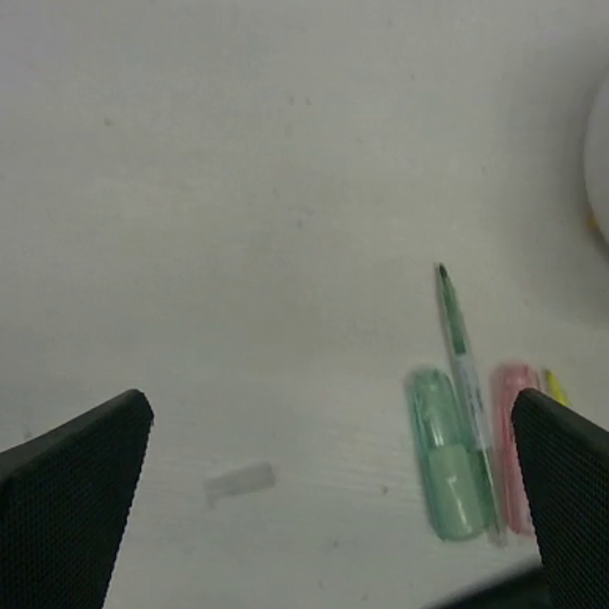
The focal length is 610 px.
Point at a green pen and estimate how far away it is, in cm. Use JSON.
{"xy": [466, 382], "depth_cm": 30.6}
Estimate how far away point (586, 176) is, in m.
0.28
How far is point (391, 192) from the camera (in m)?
0.30
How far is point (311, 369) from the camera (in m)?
0.30
